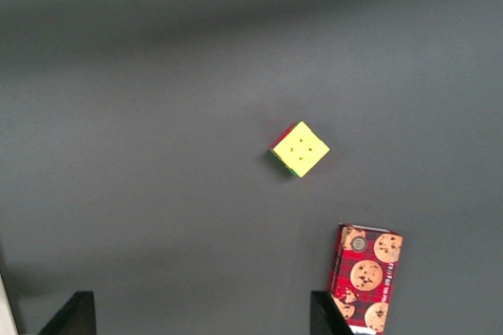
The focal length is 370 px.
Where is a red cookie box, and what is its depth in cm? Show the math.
Position in the image: (367, 251)
Edge pixels: (330, 273), (392, 285)
Size in pixels = sqrt((392 - 330)**2 + (285 - 273)**2) = 63 px
Actual size ~ 9.0 cm
Depth = focal length * actual size / size in pixels = 370 * 9.0 / 63 = 52.9 cm
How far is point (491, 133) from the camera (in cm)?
55.9
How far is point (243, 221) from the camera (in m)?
0.569
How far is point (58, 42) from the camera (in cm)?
54.0
